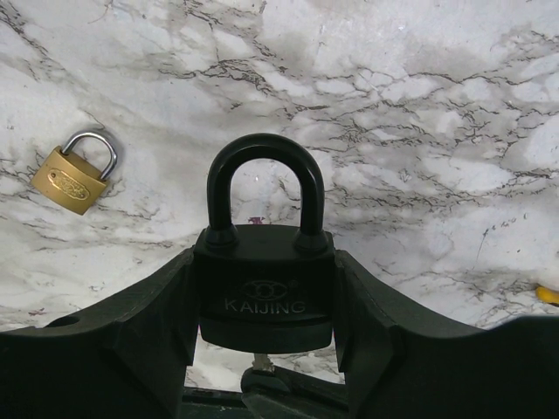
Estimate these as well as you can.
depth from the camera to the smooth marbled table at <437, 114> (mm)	231
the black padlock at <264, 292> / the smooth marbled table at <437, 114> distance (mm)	180
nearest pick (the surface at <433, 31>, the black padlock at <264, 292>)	black padlock at <264, 292>
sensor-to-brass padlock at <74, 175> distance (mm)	214
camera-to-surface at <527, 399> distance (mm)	34
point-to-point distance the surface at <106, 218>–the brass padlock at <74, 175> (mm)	42
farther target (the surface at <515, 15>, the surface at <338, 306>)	surface at <515, 15>
